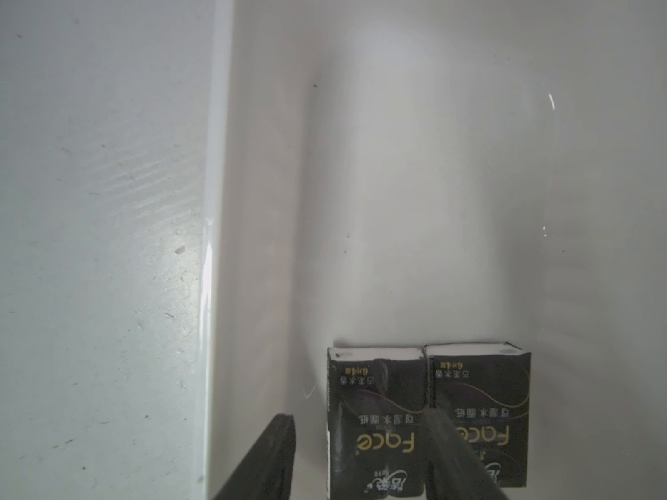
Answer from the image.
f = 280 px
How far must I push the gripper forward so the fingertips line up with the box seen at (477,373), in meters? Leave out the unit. 0.035
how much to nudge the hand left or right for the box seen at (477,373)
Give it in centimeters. 6.4 right
